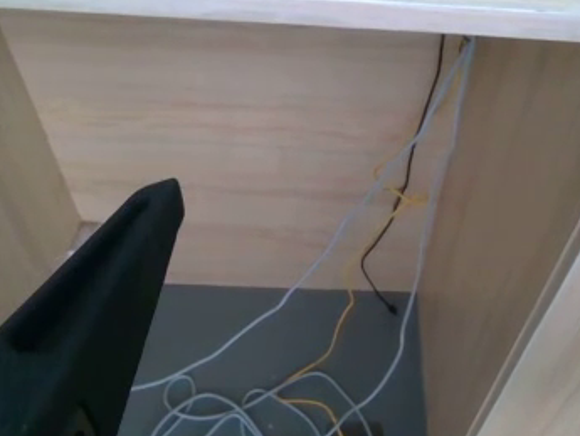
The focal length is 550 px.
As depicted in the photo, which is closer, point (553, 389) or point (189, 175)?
point (553, 389)

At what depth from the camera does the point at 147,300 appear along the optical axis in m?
0.115

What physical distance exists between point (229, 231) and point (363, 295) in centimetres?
35.6

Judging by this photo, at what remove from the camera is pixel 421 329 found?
1260 mm

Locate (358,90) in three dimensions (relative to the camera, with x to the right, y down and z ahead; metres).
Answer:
(0.121, -0.220, 0.974)

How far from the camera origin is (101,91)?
1046mm

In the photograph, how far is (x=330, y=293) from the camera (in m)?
1.377

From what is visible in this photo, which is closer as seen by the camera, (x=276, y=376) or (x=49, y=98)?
(x=49, y=98)

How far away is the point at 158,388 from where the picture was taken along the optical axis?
1.254 m

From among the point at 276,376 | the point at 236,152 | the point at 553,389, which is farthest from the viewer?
the point at 276,376

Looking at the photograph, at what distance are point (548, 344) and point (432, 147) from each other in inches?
20.46

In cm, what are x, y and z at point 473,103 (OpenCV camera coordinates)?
(28.4, -17.7, 85.4)

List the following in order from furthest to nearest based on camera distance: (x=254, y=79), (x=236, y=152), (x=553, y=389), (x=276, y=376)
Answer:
(x=276, y=376)
(x=236, y=152)
(x=254, y=79)
(x=553, y=389)

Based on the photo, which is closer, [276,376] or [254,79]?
[254,79]

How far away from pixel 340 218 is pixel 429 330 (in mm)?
299

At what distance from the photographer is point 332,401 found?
1.205 m

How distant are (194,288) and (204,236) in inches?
7.03

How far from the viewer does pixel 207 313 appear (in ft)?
4.490

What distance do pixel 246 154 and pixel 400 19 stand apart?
790 mm

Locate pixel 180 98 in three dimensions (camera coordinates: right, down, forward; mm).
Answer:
(-187, -210, 1035)

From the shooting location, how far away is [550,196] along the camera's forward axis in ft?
1.749

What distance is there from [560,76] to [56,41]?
798mm

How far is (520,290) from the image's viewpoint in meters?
0.611
